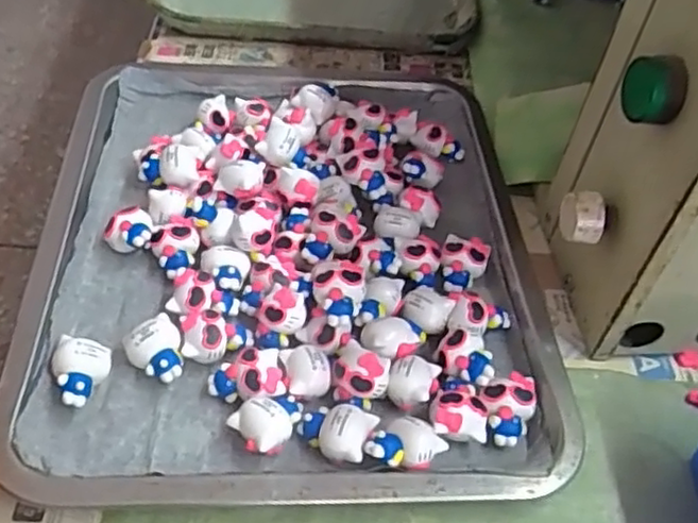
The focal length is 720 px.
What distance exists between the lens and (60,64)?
1729 mm

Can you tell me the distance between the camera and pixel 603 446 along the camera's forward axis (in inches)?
13.61

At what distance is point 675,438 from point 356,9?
416 mm

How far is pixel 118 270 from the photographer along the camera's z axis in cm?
39.1

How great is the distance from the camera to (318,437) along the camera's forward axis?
32.6 centimetres

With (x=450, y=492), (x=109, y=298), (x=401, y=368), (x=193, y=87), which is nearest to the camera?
(x=450, y=492)

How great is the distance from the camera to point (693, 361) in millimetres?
380

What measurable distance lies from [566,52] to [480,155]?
13.1cm

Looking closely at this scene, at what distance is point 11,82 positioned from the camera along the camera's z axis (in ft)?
5.620

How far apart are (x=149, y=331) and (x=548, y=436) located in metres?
0.192

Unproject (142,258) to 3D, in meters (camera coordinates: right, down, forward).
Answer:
(-0.114, -0.002, 0.396)

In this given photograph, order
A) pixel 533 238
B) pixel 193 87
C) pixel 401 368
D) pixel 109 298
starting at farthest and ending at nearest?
1. pixel 193 87
2. pixel 533 238
3. pixel 109 298
4. pixel 401 368

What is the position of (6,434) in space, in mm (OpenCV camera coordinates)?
(-144, 72, 300)

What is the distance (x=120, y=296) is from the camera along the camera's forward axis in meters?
0.380

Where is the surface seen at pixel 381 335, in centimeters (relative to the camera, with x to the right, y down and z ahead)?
(1.6, 3.5, 34.3)

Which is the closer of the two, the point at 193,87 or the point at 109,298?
the point at 109,298

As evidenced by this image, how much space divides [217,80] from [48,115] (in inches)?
49.78

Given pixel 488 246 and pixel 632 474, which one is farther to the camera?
pixel 488 246

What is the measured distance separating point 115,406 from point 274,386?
0.075m

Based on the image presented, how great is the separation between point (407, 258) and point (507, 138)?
0.439ft

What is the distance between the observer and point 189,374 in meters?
0.348

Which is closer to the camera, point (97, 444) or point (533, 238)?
point (97, 444)

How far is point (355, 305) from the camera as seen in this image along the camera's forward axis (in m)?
0.354
